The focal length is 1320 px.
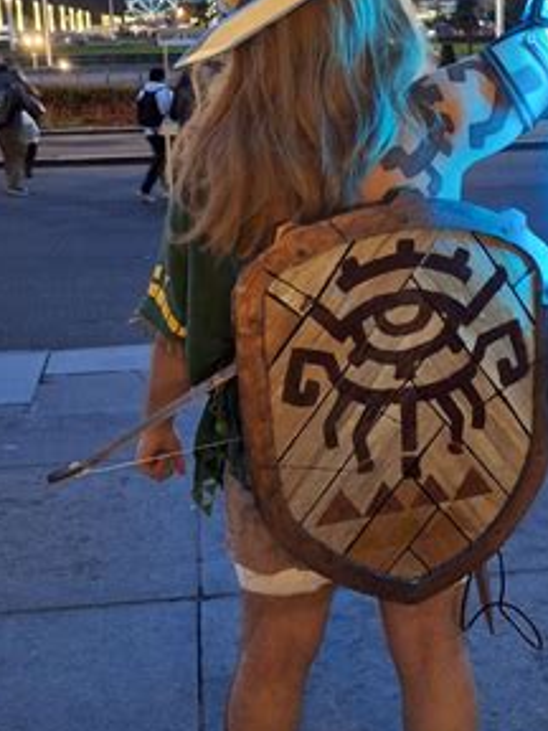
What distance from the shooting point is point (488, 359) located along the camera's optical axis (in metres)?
2.21

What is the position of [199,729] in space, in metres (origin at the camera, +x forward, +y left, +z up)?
(3.24, 0.18, -0.89)

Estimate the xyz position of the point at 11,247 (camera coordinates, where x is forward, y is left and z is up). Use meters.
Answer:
(11.78, 2.29, 1.04)

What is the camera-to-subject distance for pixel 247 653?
2.44m

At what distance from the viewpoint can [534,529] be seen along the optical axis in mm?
4336

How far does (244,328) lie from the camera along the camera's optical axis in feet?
6.92

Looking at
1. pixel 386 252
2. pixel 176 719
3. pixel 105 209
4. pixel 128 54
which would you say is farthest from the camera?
pixel 128 54

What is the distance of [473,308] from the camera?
2.17 metres

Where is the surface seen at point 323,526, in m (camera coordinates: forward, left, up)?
(2.24, -0.08, -0.27)

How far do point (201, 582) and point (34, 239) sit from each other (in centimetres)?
854

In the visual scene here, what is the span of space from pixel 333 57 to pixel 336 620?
208 cm

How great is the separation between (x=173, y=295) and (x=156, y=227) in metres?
10.6

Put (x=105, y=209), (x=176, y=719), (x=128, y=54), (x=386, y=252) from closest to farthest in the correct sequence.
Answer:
(x=386, y=252) < (x=176, y=719) < (x=105, y=209) < (x=128, y=54)

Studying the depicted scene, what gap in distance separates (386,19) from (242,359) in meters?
0.62

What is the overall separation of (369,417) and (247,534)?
331mm

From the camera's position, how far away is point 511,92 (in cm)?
240

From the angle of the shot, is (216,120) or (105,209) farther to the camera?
(105,209)

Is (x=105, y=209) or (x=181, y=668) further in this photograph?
(x=105, y=209)

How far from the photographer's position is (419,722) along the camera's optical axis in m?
2.41

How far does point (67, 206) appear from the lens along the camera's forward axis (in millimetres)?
14542

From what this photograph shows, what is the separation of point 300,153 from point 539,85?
56 centimetres

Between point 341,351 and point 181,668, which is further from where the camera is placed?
point 181,668

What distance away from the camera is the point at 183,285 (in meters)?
2.29
